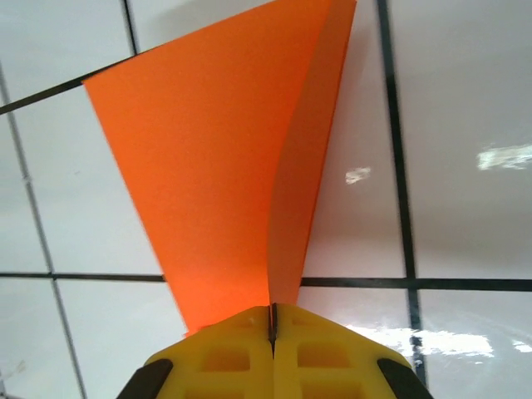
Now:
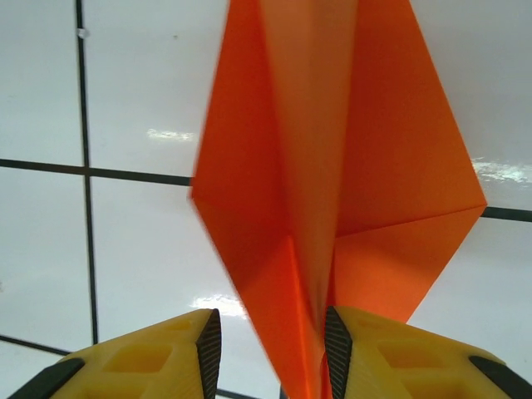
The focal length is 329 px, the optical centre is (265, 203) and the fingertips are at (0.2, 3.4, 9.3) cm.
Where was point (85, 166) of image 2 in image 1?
[50, 272]
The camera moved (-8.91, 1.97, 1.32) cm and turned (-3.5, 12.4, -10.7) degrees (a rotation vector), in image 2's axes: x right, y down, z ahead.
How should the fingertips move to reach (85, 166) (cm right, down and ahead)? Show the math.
In image 1: (50, 272)
Lens distortion: small
Without the rotation = (50, 272) rotated by (3.5, -12.4, 10.7) degrees = (-77, 207)
Disparity in x = -77 - 85 = -162 px
Pixels from centre = -77 - 265 = -342 px
Depth = (focal length · move right - pixels from centre · move ahead) / disparity = (329 · (-8.91) - (-342) · 1.32) / (-162) = (-2931.39 - (-451.44)) / (-162) = -2479.95 / (-162) = 15.3 cm
Right of the camera = (x - centre x) · depth / focal length = (85 - 265) · 15.3 / 329 = -8.4 cm
Down from the camera = (y - centre y) · depth / focal length = (166 - 203) · 15.3 / 329 = -1.7 cm
Offset = (right, down, depth) - fingertips = (-8.4, -1.7, 15.3) - (0.2, 3.4, 9.3) = (-8.6, -5.1, 6.0) cm
Between the fingers? no
